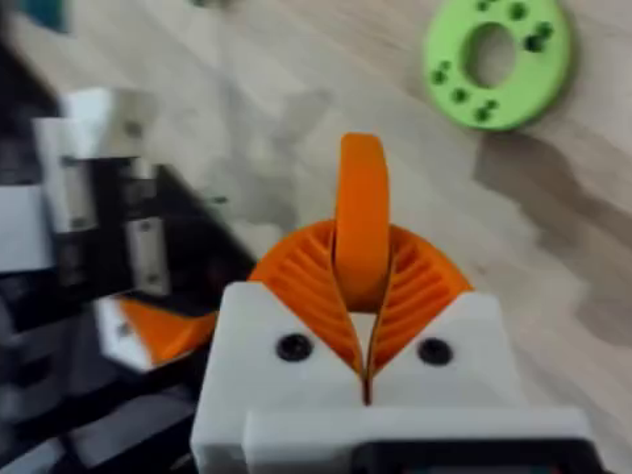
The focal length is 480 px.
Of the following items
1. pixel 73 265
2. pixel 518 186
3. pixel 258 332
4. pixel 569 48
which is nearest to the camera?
pixel 258 332

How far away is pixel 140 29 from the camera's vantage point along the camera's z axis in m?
0.556

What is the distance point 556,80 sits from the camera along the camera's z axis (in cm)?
26.7

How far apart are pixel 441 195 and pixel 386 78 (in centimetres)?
9.8

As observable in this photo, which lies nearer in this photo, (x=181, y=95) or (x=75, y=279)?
(x=75, y=279)

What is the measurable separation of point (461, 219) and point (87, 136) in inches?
10.11

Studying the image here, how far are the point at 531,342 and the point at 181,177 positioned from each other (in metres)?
0.410

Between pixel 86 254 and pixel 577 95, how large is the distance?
1.081 feet

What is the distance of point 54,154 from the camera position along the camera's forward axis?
32.3cm

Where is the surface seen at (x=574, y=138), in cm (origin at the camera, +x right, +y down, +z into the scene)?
(15.7, -6.0, 27.9)

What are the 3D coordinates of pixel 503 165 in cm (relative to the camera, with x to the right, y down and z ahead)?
(12.5, -4.8, 31.1)

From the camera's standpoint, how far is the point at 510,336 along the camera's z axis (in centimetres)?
32.8

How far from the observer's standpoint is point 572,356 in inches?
11.85

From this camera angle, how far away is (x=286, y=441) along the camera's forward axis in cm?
10.7

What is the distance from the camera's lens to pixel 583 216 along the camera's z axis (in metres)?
0.283

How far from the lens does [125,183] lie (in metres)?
0.350

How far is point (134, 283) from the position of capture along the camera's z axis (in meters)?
0.352

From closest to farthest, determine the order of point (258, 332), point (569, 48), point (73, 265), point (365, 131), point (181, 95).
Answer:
1. point (258, 332)
2. point (569, 48)
3. point (73, 265)
4. point (365, 131)
5. point (181, 95)

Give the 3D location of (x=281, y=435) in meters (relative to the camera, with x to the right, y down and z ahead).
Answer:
(-0.008, 0.044, 0.108)

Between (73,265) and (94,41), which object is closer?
(73,265)

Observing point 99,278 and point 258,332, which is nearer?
point 258,332

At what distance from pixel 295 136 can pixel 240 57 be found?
99 millimetres

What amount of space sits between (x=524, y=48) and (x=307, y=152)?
20.4 centimetres
